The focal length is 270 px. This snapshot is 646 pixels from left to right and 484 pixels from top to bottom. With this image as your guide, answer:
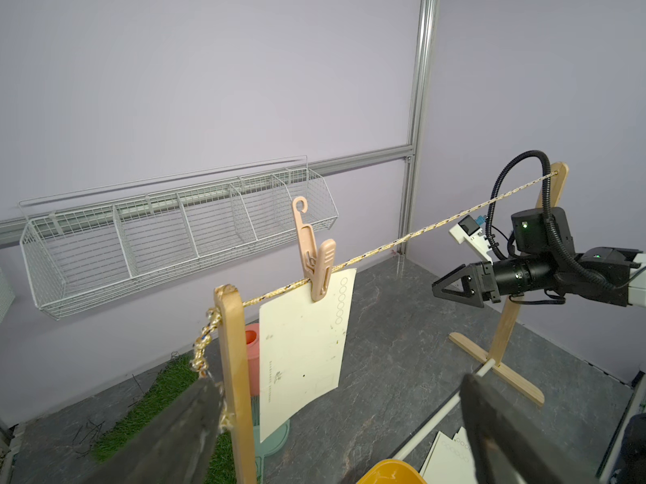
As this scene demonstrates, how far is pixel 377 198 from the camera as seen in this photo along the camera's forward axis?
3.134 feet

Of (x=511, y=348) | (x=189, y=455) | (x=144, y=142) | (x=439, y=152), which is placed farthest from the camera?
(x=439, y=152)

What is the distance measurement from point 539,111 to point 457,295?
0.52m

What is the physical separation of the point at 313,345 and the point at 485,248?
36.1 centimetres

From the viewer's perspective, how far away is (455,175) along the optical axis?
844 millimetres

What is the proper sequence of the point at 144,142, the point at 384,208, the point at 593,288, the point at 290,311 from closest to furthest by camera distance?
the point at 290,311
the point at 593,288
the point at 144,142
the point at 384,208

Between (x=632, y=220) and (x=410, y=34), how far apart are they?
0.70 m

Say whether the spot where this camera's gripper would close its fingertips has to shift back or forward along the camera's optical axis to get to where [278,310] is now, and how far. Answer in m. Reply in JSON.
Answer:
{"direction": "forward", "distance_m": 0.109}

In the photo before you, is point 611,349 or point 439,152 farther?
point 439,152

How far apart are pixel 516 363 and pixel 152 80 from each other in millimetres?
978

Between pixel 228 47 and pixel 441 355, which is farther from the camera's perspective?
pixel 441 355

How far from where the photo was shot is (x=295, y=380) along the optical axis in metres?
0.24

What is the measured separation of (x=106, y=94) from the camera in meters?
0.50

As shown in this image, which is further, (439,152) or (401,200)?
(401,200)

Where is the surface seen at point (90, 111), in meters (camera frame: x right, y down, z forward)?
(-0.412, -0.217, 0.498)

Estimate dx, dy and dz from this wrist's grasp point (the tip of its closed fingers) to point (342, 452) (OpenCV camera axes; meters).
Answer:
(0.033, 0.317, 0.412)

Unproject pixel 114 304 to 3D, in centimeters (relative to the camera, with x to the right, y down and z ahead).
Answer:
(-47.1, 13.4, 63.9)

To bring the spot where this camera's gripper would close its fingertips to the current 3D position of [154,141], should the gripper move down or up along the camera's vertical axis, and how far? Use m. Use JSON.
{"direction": "up", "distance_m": 0.238}

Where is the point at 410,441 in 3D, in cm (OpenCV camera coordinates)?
(16.9, 35.7, 51.7)

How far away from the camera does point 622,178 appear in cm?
54.4

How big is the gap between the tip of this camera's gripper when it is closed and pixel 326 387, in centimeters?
20.2

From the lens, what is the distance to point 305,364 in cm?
24.4

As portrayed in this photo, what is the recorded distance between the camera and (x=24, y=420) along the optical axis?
1.986 feet

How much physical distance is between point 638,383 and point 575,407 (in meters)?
0.19

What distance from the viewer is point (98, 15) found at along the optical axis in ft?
1.51

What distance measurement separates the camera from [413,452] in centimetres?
50.1

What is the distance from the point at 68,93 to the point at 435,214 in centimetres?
96.1
